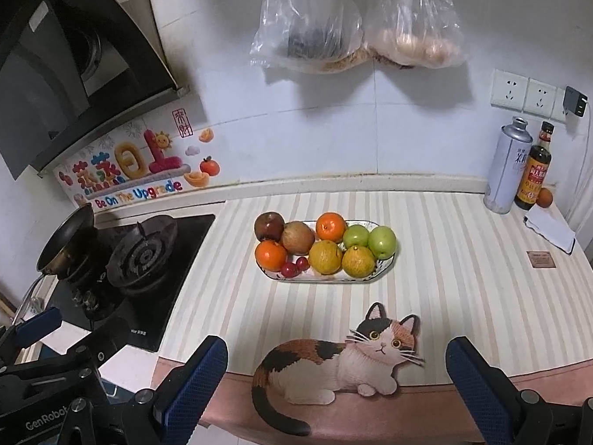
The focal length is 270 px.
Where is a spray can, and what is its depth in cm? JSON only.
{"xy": [508, 164], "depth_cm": 49.1}
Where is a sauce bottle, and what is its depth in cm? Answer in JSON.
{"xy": [540, 153], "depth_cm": 47.4}
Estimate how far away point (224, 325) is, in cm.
48.0
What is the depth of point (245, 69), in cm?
44.9
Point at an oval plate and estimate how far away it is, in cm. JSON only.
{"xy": [382, 265], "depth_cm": 51.3}
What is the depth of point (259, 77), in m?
0.467
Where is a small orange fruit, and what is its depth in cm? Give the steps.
Pixel: (331, 226)
Edge pixels: (316, 223), (345, 230)
Size in the image = sqrt((345 - 316)^2 + (230 - 223)^2) = 30 px
True size ≈ 6.1 cm
Depth = focal length * true size / size in the image = 270 * 6.1 / 30 = 54.9 cm
